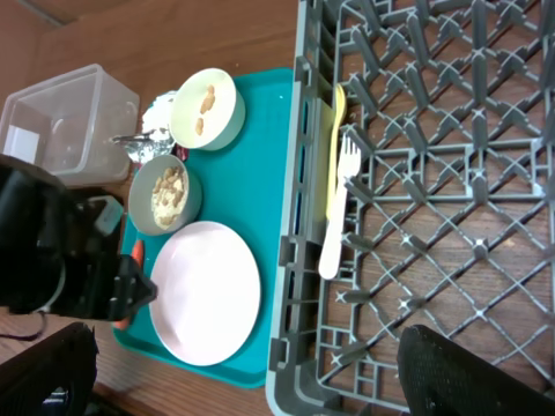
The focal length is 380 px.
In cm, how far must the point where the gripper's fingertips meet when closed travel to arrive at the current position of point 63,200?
28.7

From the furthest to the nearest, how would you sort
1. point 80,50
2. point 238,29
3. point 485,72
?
point 80,50 → point 238,29 → point 485,72

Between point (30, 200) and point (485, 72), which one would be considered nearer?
point (30, 200)

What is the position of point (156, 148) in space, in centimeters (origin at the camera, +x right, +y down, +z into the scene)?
(-18.3, -9.0, 55.5)

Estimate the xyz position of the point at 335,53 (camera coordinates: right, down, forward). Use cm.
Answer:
(7.1, -18.9, 46.5)

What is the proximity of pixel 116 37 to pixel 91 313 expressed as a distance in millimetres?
631

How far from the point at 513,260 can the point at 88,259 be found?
1.304 ft

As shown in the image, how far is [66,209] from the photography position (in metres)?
0.33

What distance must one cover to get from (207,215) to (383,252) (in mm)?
250

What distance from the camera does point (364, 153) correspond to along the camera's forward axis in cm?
41.5

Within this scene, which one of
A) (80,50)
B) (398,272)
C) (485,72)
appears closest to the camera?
(485,72)

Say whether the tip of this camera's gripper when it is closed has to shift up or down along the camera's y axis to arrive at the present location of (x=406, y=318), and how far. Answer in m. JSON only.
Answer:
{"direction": "down", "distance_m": 0.075}

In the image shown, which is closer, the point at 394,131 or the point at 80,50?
the point at 394,131

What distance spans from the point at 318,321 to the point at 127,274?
0.21 metres

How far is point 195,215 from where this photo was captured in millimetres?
528

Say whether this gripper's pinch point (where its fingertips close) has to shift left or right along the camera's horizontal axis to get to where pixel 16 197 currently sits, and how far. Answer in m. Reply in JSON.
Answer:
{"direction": "left", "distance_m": 0.196}

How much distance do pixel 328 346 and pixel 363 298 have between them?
6.5cm

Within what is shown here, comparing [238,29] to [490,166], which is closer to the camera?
[490,166]

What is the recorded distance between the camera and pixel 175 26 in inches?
26.09

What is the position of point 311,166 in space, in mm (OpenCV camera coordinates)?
(35, -43, 399)

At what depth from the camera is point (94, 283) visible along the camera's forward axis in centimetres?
34.7

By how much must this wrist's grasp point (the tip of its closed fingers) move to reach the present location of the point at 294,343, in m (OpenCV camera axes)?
(0.024, 0.098, 0.273)

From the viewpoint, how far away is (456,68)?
40.2cm

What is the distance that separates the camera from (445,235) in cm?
38.2

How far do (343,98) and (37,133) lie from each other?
0.69 meters

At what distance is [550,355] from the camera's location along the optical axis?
0.32 m

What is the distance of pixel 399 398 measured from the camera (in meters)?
0.37
